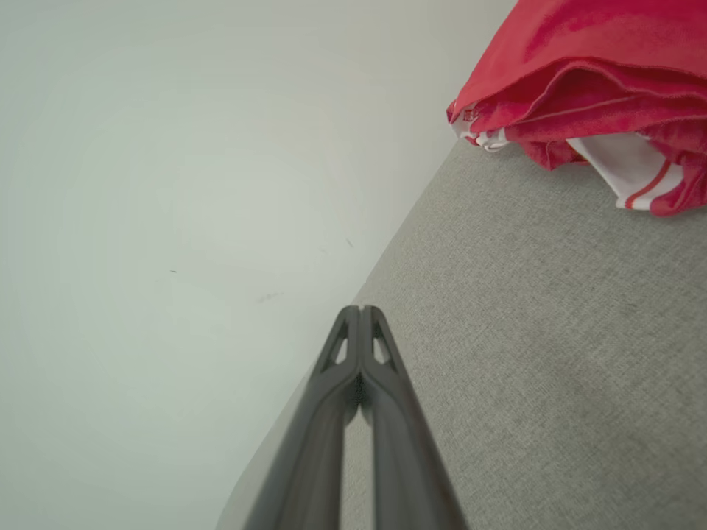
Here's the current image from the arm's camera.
**Question:** Depth of the spot at 174,333 from the viewer? Roughly is fine.
**Answer:** 18 inches

**Question:** Depth of the spot at 504,497 from the viewer? Roughly is fine.
**Answer:** 7 inches

**Question:** Depth of the spot at 552,334 from the viewer? Roughly is fine.
**Answer:** 7 inches

**Question:** Depth of the spot at 539,392 from the viewer? Roughly is fine.
**Answer:** 7 inches

**Question:** Depth of the spot at 454,287 from the viewer? Roughly is fine.
**Answer:** 11 inches

